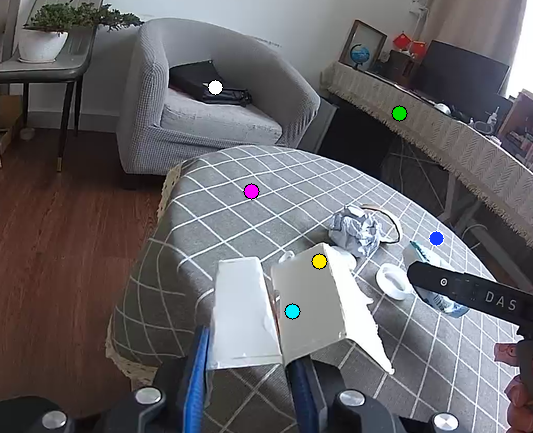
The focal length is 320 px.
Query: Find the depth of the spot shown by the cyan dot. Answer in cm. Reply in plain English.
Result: The spot shown by the cyan dot sits about 11.8 centimetres away.
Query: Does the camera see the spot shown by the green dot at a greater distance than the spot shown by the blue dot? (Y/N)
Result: Y
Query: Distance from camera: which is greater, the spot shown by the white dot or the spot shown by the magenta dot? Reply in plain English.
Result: It would be the spot shown by the white dot.
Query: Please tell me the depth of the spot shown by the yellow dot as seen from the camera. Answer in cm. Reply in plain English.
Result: 13.0 centimetres, roughly.
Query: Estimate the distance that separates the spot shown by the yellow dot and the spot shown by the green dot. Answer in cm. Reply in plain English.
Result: I get 133.1 centimetres.
